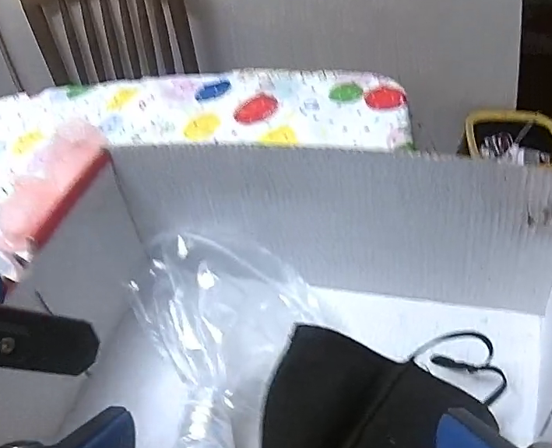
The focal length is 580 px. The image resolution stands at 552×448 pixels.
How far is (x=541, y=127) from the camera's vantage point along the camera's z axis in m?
1.230

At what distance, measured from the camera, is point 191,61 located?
1.218 meters

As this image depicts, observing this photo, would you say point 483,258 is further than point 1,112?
No

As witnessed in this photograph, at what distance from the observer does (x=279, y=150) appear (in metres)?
0.308

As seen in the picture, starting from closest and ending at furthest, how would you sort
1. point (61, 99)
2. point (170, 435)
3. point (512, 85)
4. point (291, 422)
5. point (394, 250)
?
point (291, 422) < point (170, 435) < point (394, 250) < point (61, 99) < point (512, 85)

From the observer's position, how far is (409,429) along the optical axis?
25.4cm

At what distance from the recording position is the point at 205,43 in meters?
1.298

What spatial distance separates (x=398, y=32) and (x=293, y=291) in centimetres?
101.1

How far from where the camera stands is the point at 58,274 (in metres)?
0.303

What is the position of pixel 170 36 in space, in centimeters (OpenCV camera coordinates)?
(-23.2, -41.8, 123.1)

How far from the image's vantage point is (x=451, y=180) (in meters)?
0.281

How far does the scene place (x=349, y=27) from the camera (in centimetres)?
122.4

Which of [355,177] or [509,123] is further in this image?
[509,123]

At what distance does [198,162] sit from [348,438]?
0.564ft

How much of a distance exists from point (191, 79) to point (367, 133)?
0.229 meters

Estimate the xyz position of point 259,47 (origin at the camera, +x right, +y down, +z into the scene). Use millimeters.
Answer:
(-38, -405, 1286)

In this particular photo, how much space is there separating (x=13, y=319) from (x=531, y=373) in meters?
0.260

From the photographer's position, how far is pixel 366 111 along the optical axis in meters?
0.516

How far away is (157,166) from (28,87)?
128.8 cm

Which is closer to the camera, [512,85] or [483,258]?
[483,258]

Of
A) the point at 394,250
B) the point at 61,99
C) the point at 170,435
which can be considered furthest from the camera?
the point at 61,99

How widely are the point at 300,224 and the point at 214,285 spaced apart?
0.061 m

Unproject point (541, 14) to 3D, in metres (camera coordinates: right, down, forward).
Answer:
(1.172, -0.967, 2.295)
